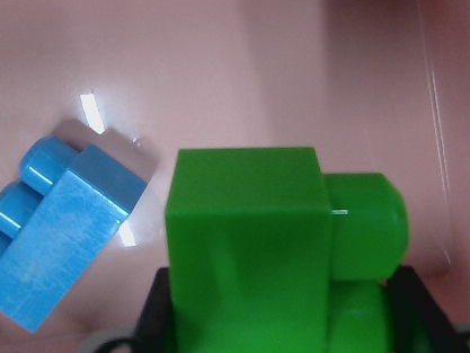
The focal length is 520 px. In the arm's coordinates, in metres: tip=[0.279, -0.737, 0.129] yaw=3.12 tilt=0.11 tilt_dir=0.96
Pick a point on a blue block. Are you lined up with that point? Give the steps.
Blue block: at (52, 224)
Where the gripper would land: (284, 292)
Error right in the image: about -0.114 m
Error up in the image: about -0.019 m, ignoring height (the point only appears above the landing spot because of the viewpoint)
Image right, in the arm's axes = (cos(yaw), sin(yaw)) = (cos(3.12), sin(3.12)) = (-1.000, 0.022)
Image up, in the arm's axes = (-sin(yaw), cos(yaw)) = (-0.022, -1.000)
Move = error right * image right + error up * image up = -0.114 * (-1.000, 0.022) + (-0.019) * (-0.022, -1.000) = (0.114, 0.016) m
New position = tip + move = (0.279, -0.737) + (0.114, 0.016) = (0.393, -0.721) m
Length of the move = sqrt(0.114^2 + 0.016^2) = 0.115 m
Lined up (within 0.02 m)? 0.115 >= 0.02, so no
